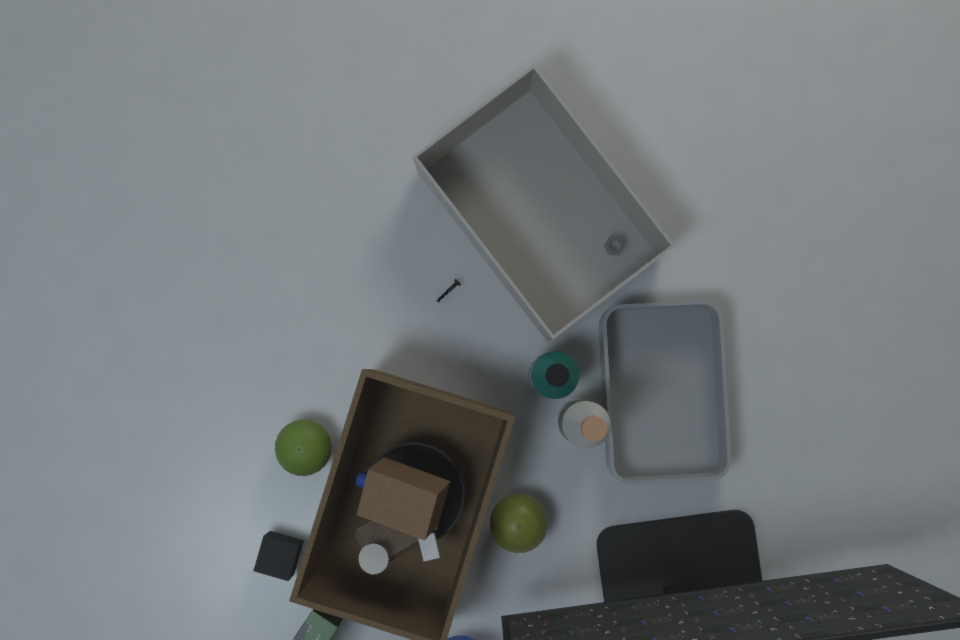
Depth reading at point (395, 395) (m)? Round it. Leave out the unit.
1.6

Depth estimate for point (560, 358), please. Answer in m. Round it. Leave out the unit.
1.5

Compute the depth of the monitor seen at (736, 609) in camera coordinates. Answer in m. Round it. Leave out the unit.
1.3

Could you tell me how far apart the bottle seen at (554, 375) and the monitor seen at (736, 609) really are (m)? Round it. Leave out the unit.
0.4

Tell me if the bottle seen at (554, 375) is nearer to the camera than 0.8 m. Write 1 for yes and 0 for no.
0

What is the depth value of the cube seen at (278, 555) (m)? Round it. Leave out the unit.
1.5

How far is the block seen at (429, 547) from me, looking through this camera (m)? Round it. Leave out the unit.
1.5

